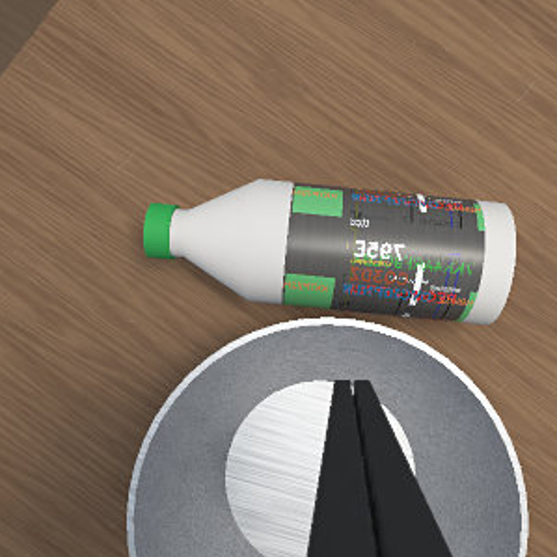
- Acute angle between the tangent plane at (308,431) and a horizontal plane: 0°
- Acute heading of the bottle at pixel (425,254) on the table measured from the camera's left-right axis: 6°
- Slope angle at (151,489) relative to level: 74°
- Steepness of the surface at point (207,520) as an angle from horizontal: 59°
